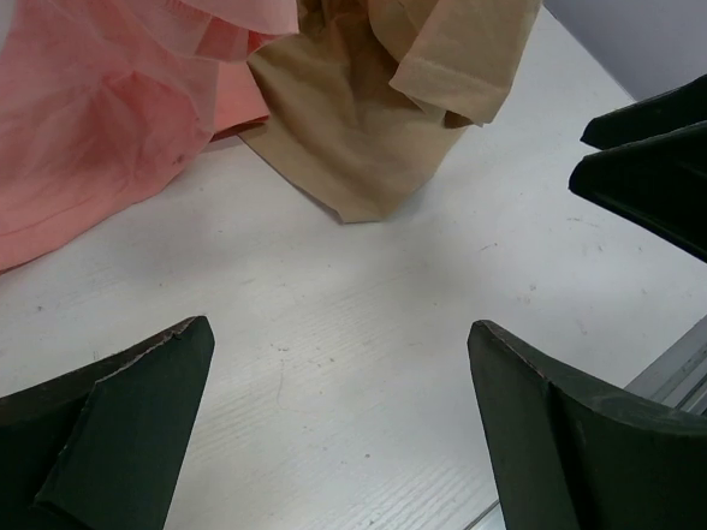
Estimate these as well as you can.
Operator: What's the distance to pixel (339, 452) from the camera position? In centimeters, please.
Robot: Depth: 29.0 cm.
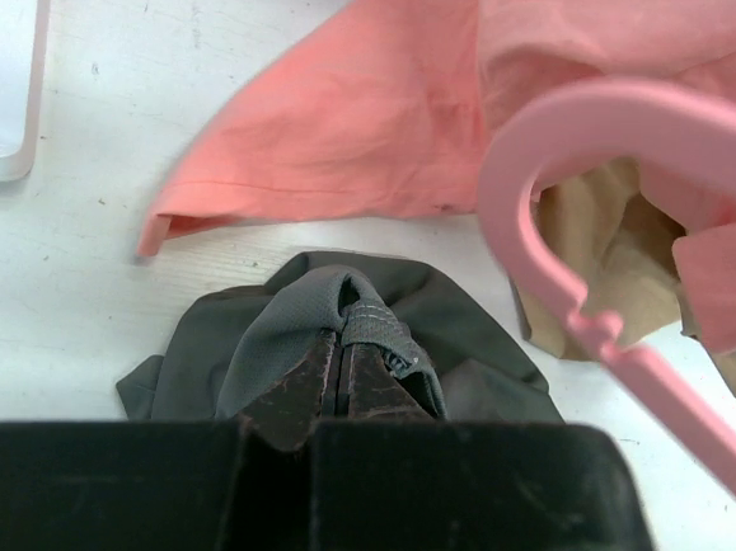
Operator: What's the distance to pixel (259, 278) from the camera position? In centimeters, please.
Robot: Depth: 31.6 cm.
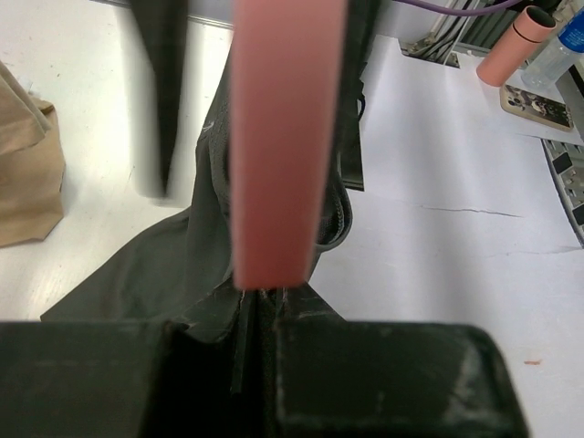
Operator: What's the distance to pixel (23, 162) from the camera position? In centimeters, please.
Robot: Depth: 43.8 cm.
